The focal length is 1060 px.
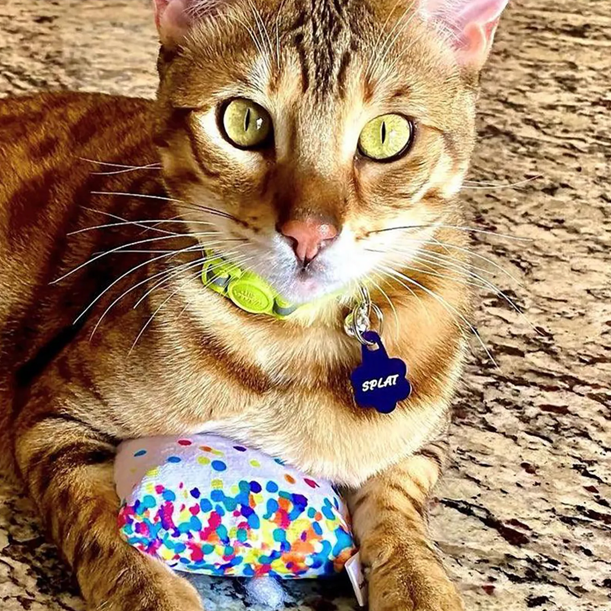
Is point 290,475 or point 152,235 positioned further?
point 152,235

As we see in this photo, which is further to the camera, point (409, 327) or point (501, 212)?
point (501, 212)

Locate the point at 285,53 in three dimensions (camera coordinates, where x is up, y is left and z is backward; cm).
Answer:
(24, 2, -100)

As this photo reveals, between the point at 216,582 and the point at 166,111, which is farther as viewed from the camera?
the point at 166,111

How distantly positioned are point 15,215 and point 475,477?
0.66 meters

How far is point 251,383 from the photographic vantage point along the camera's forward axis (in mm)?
1038

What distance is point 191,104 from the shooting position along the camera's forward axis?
3.43 ft

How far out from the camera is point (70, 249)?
4.13ft

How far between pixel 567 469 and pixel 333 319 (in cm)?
27

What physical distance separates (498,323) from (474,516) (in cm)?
37

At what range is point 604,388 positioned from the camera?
45.7 inches

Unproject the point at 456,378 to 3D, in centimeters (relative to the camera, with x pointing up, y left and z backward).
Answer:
(-8, -16, -113)

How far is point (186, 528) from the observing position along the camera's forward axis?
87 centimetres

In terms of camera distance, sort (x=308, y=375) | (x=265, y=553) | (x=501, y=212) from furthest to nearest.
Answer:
(x=501, y=212), (x=308, y=375), (x=265, y=553)

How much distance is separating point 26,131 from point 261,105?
53 centimetres

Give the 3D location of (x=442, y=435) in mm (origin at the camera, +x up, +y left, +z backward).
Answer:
(-134, -140, -1092)

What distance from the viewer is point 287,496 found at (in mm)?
904

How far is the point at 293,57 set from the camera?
100cm

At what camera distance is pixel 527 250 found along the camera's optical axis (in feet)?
4.75

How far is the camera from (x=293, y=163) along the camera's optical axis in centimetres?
97

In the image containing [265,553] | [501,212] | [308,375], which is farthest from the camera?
[501,212]

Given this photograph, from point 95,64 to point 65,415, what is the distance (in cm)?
100

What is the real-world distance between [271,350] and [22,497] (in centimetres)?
29
